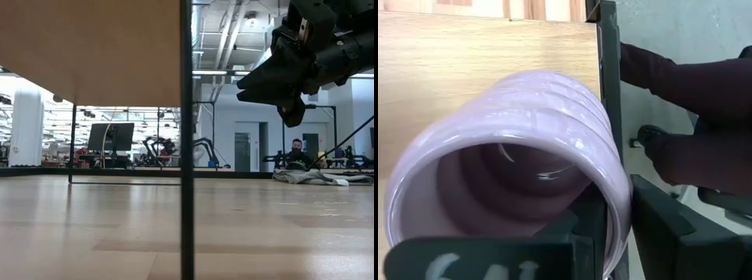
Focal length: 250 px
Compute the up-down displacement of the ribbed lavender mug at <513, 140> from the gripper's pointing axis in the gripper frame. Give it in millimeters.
up 30
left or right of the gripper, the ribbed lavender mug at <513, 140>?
left
